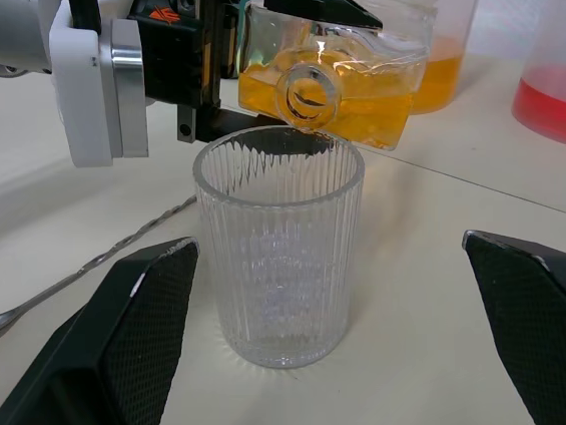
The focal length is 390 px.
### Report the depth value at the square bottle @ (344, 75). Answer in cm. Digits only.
17.7

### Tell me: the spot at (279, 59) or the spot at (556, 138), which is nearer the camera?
spot at (279, 59)

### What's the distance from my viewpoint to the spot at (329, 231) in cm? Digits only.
15.6

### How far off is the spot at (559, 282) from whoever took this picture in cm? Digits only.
6.7

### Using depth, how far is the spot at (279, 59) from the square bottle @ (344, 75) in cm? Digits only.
3.1

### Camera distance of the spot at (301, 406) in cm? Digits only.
16.6

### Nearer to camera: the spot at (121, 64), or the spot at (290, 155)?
spot at (121, 64)

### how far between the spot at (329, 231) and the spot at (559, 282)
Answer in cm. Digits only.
9.4

